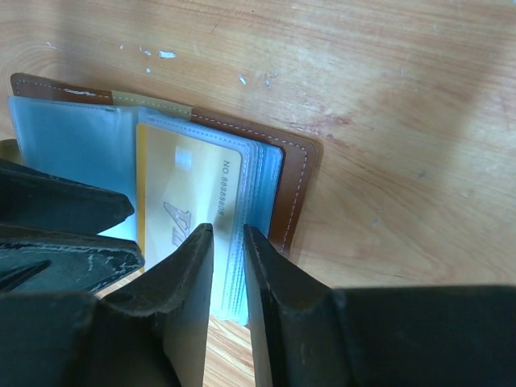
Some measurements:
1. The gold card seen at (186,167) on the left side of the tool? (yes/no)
yes
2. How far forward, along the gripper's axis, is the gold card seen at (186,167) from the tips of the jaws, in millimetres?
Estimated 21 millimetres.
